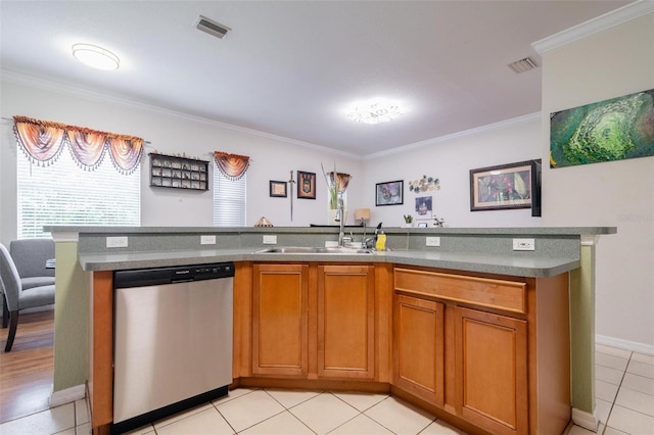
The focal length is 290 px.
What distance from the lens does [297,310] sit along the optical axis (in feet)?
6.20

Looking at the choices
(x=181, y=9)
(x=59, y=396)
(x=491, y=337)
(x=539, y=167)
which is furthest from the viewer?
(x=539, y=167)

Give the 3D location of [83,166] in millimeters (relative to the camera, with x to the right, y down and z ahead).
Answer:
(-3103, -644, 3662)

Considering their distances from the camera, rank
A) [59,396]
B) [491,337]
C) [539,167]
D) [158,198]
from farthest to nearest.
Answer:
[158,198]
[539,167]
[59,396]
[491,337]

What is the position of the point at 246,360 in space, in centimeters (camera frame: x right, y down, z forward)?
(-53, 95, 190)

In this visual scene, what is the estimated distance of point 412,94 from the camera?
3764 mm

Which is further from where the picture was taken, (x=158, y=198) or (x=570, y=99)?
(x=158, y=198)

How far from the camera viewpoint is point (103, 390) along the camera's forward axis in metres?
1.44

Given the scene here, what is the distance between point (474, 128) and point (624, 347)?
371 cm

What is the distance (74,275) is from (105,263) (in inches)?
25.1

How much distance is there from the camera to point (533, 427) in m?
1.26

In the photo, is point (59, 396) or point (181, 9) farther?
point (181, 9)

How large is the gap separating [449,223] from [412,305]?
163 inches

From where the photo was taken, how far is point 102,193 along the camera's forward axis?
12.5 ft

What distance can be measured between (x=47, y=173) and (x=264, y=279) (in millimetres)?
3490

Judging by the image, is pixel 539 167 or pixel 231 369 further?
pixel 539 167

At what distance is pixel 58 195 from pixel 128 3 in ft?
8.50

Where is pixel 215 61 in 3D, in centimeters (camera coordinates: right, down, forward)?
(-118, -164, 302)

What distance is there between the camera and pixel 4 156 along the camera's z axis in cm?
327

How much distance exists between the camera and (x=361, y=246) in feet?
7.97

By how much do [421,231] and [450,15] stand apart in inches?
70.1

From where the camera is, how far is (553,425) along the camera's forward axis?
1389 millimetres

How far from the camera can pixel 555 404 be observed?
4.65 feet
